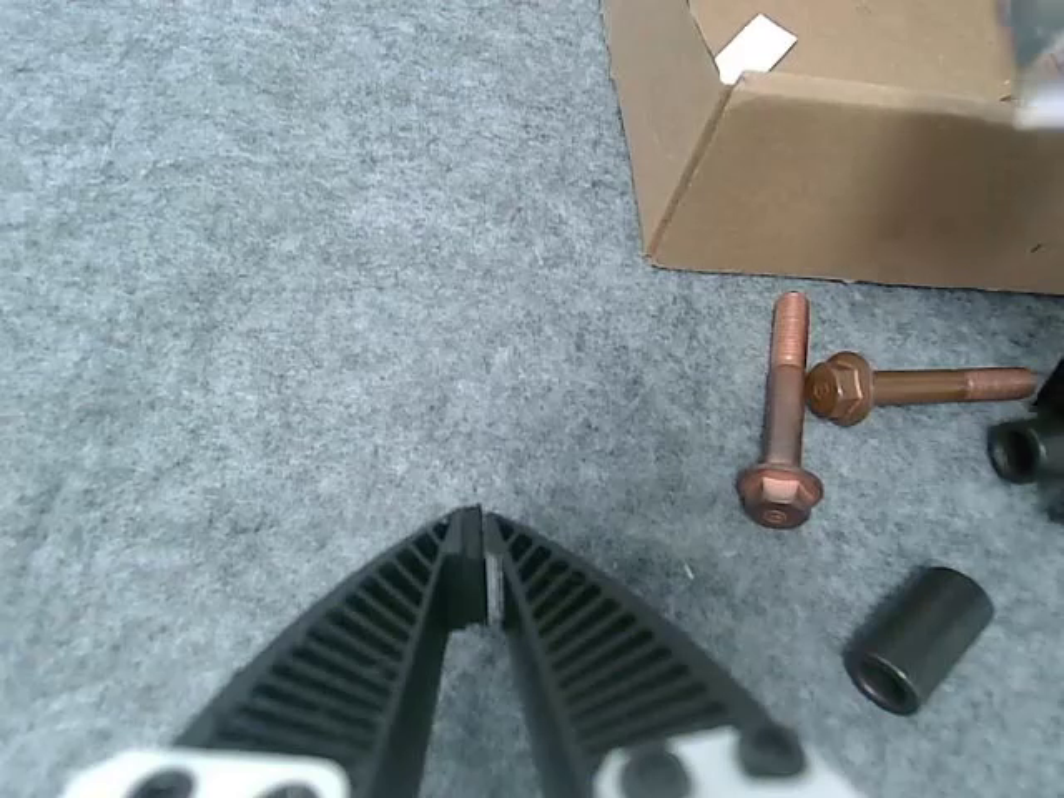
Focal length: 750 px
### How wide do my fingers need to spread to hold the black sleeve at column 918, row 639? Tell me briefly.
About 2.3 cm, judging by the image.

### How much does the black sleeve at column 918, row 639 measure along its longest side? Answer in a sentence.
My estimate is 3.8 cm.

